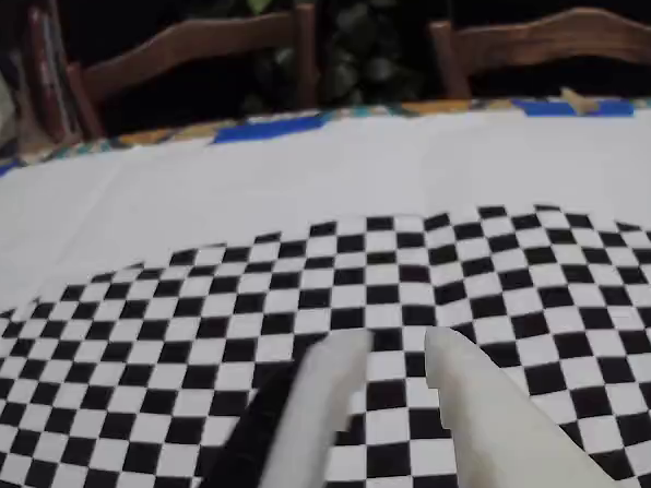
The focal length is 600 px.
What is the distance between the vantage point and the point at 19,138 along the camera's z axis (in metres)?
1.319

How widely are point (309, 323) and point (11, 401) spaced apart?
199 millimetres

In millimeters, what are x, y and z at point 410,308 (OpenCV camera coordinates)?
(48, 37, 340)

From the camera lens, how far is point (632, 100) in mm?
587

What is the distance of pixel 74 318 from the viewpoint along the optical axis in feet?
1.224

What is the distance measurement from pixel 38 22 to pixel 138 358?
1.060m

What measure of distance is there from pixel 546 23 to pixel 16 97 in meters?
1.221

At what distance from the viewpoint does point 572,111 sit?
22.29 inches

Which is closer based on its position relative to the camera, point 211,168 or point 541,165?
point 541,165

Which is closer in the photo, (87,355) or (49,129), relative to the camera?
(87,355)

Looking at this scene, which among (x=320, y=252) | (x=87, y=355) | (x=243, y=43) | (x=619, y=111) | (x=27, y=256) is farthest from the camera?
(x=243, y=43)

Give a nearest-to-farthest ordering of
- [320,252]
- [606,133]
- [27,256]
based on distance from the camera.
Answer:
[320,252] → [27,256] → [606,133]

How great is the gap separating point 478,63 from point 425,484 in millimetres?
539

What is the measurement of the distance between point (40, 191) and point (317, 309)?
38.9 centimetres

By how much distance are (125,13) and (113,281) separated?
84.3cm

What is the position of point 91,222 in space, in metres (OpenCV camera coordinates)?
(-0.209, -0.019, 0.490)

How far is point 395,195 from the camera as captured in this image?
454 millimetres

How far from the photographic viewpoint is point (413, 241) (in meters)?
0.402

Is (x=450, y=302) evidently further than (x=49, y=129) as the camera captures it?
No

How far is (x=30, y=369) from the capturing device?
0.330 m

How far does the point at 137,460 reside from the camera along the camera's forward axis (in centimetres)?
26.5

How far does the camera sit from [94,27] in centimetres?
108.3

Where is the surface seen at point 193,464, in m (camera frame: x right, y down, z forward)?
(-0.064, 0.104, 0.261)
